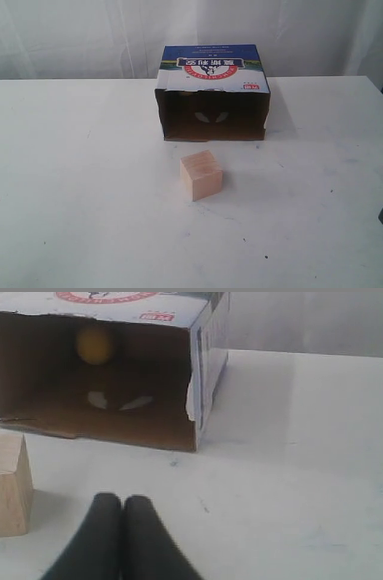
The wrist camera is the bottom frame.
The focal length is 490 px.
Q: After going 800 millimeters forward, am I still short of the box at 212,343?
A: No.
Q: Can you see if the box at 212,343 is left of the fingertips?
A: No.
